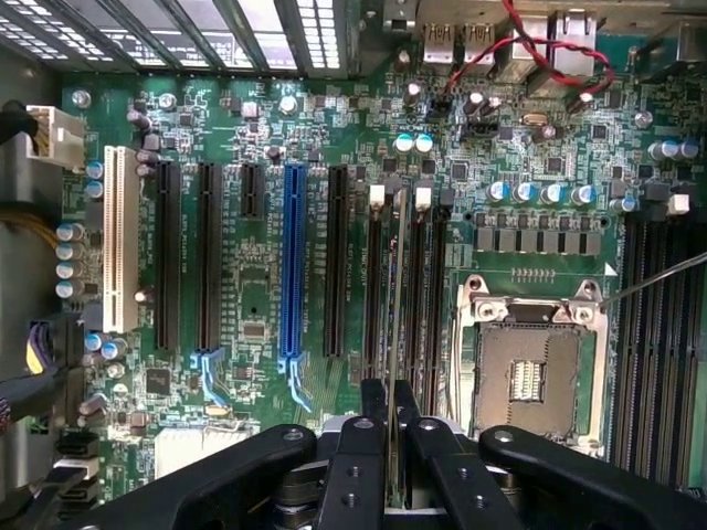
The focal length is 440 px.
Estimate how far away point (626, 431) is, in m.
0.212
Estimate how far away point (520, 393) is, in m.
0.214
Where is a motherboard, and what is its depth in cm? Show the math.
Pixel: (283, 242)
Endpoints: (57, 289), (629, 248)
Apparent span = sqrt((629 - 57)^2 + (289 - 248)^2) = 573 px
True span: about 27.7 cm
Distance = focal length * true span / apparent span = 440 * 27.7 / 573 = 21.3 cm
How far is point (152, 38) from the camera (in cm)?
17.4
